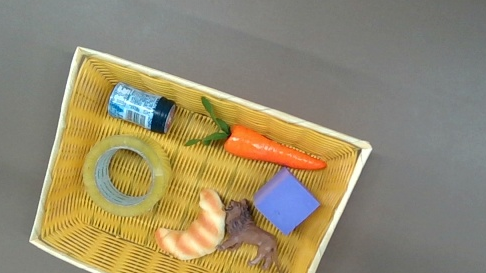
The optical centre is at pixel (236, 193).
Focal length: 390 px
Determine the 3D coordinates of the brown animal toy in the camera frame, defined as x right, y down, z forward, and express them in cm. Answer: (0.7, 5.1, 55.5)
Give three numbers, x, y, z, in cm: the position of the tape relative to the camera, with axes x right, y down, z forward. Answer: (-18.5, -0.1, 54.3)
